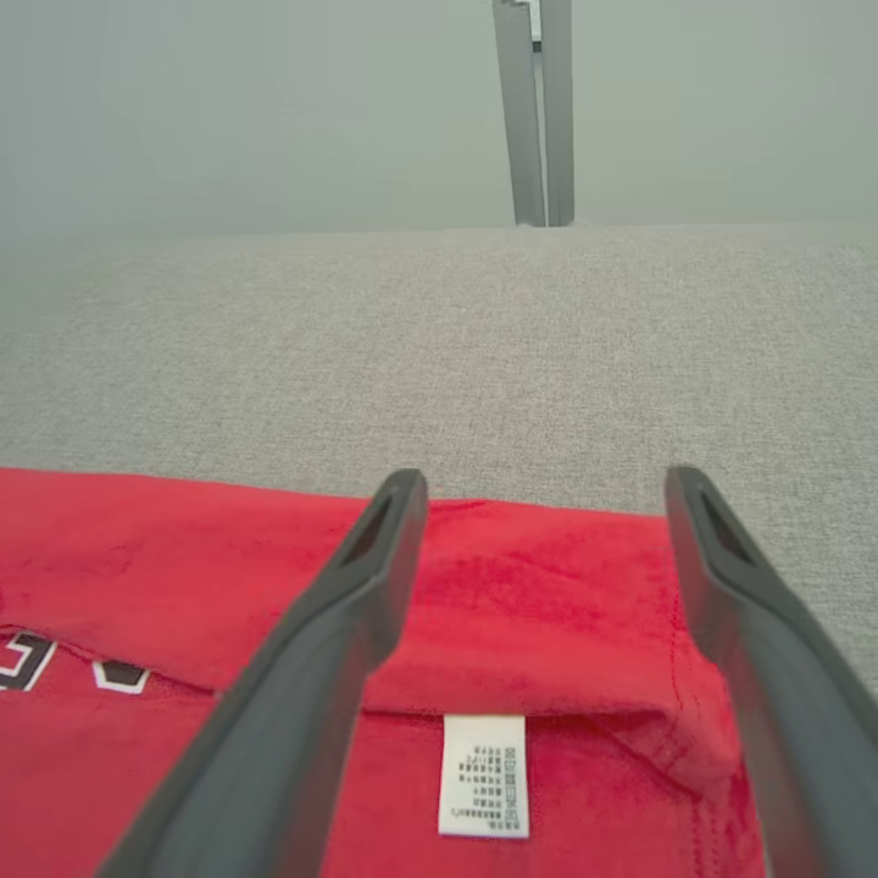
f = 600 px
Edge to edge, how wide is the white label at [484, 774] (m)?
0.025 metres
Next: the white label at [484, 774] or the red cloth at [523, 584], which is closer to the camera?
The white label
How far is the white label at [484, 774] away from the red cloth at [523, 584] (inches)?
2.3 inches
